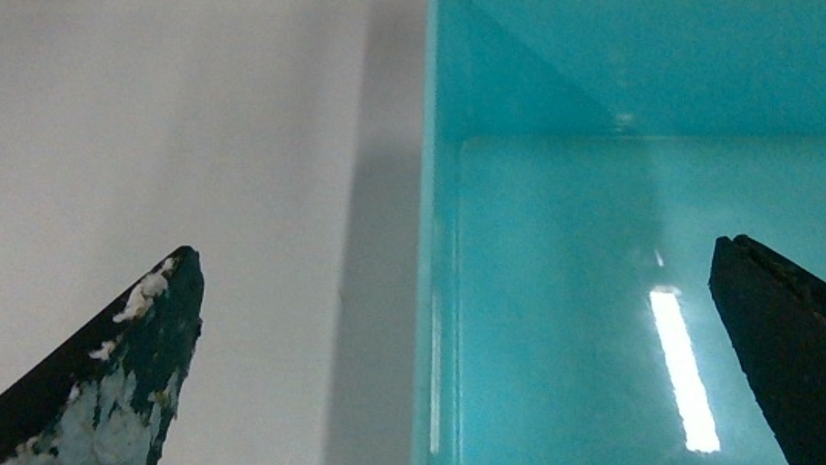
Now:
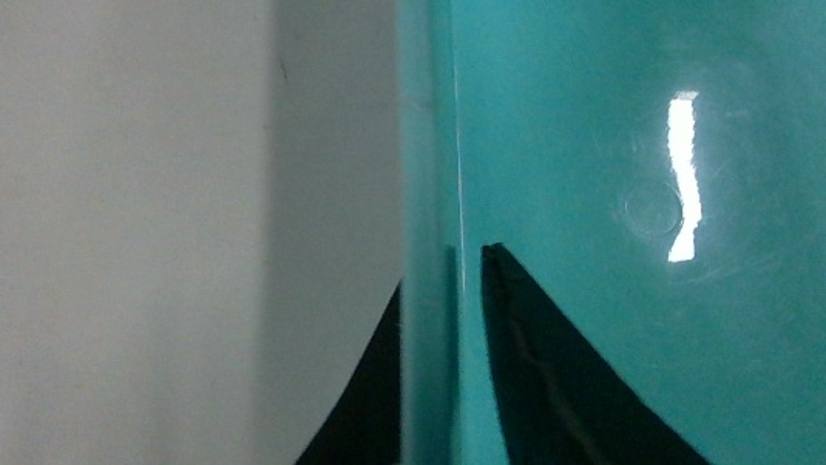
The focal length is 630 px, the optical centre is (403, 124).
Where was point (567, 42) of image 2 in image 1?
[532, 283]
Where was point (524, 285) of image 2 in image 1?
on the gripper
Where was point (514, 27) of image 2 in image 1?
[497, 273]
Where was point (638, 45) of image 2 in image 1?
[579, 284]
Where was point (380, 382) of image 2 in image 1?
on the gripper
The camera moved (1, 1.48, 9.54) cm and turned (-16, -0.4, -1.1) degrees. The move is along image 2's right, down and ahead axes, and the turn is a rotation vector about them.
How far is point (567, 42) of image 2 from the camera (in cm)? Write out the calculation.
Match in image 1: (532, 283)
Lens distortion: small
With the camera's turn undone = (532, 283) rotated by (16, 0.4, 1.1) degrees = (531, 106)
Shift in y = 106 - 42 = 64 px
Pixels from centre = 106 - 124 = -18 px
Depth = (focal length · move down - pixels from centre · move ahead) / shift = (630 · 1.48 - (-18) · 9.54) / 64 = (932.4 - (-171.72)) / 64 = 1104.12 / 64 = 17.3 cm
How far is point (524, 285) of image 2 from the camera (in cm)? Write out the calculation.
Match in image 1: it moves with the camera, so can't triangulate
Depth ≈ 8.8 cm
